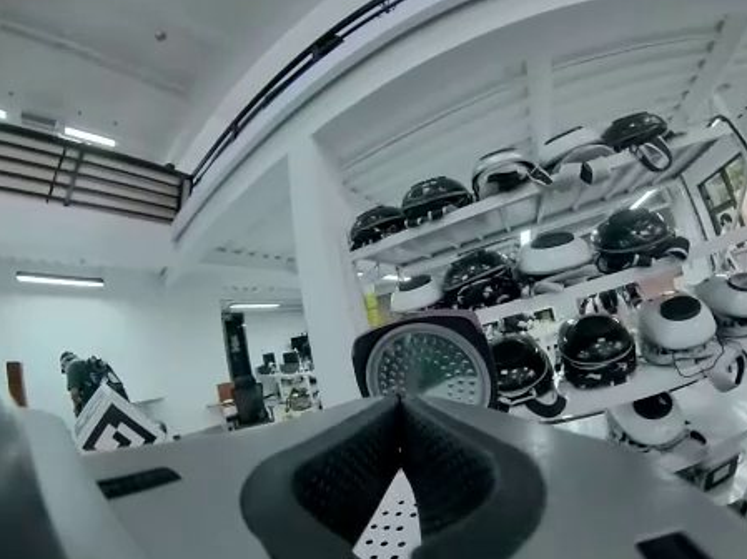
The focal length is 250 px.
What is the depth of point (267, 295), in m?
5.614
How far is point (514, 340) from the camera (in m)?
1.115
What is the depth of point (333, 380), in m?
1.171
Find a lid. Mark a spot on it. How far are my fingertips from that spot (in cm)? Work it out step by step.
Where the fingertips would meet: at (385, 392), depth ≈ 10.7 cm
Lid: at (426, 358), depth ≈ 44.5 cm
Ahead = object depth - fingertip depth = 44.5 - 10.7 = 33.8 cm
Right of the fingertips ≈ 5.4 cm
Down from the fingertips ≈ 10.0 cm
Distance = sqrt(ahead^2 + right^2 + down^2) = sqrt(33.8^2 + 5.4^2 + 10.0^2) = 35.7 cm
